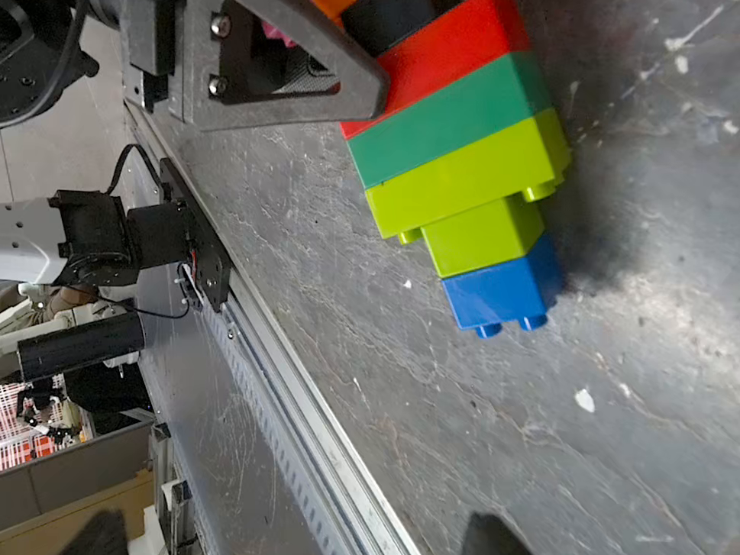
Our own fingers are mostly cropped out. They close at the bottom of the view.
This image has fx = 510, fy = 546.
### In the image from the wrist camera, what shift lines the gripper up on the red block at (478, 33)? In inches, please. No need to be exact. Leave out the unit. Use signs: + is right and down.
[2, -3]

